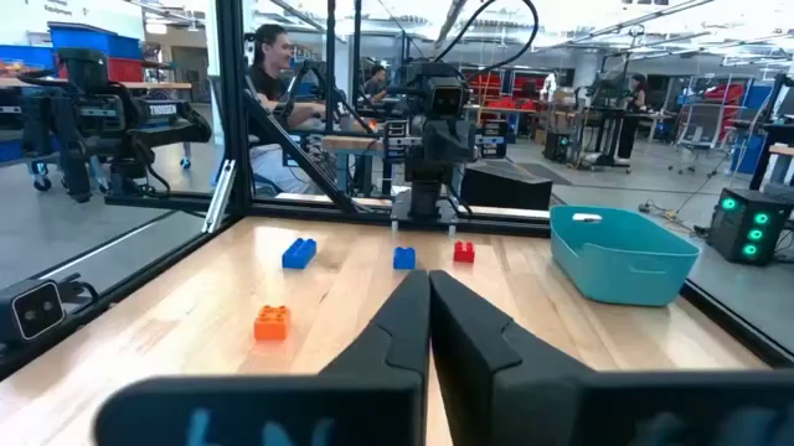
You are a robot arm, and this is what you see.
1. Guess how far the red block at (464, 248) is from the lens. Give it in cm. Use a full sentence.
The depth of the red block at (464, 248) is 63.7 cm.
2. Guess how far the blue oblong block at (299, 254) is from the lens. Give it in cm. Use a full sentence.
The depth of the blue oblong block at (299, 254) is 58.4 cm.
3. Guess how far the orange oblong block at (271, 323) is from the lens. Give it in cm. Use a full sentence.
The depth of the orange oblong block at (271, 323) is 41.3 cm.
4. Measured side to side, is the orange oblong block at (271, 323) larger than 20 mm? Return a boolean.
true
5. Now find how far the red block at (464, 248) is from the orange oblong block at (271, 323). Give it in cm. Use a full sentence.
The red block at (464, 248) lies at a distance from the orange oblong block at (271, 323) of about 33.3 cm.
